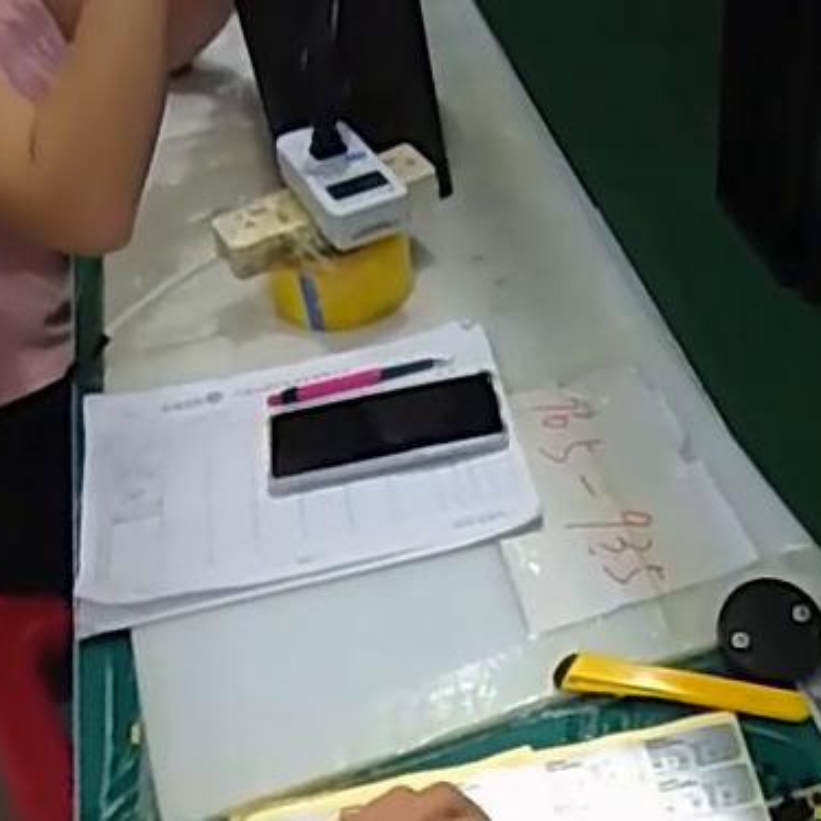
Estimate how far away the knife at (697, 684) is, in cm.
70.5
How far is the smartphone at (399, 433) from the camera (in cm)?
86.9
